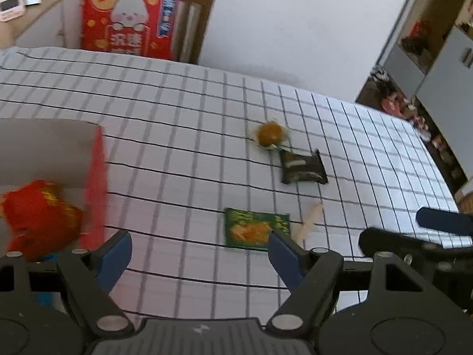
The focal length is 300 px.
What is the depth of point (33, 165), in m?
0.306
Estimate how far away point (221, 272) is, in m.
0.312
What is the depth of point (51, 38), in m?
0.722
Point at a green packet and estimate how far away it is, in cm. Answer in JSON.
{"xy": [248, 230], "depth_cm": 34.0}
